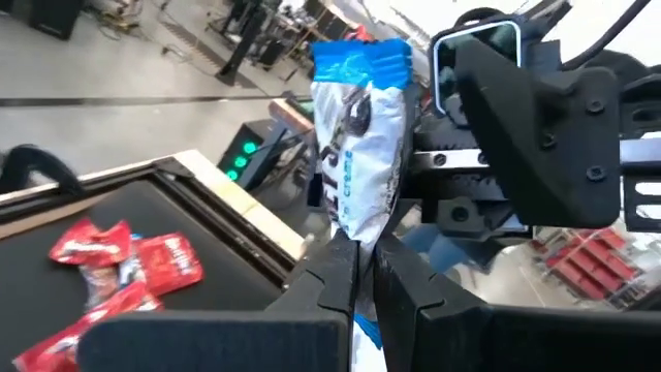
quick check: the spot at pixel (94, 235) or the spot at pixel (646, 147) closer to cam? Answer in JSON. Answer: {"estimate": "spot at pixel (646, 147)"}
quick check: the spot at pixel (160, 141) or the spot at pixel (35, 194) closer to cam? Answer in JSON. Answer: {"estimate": "spot at pixel (35, 194)"}
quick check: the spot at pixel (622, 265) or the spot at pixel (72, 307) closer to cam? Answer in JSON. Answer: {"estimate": "spot at pixel (72, 307)"}
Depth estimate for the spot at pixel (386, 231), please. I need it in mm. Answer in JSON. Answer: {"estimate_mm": 98}
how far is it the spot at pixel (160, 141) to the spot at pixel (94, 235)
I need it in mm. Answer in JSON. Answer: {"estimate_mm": 2150}
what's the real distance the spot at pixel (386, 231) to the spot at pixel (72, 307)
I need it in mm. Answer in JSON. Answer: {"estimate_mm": 406}
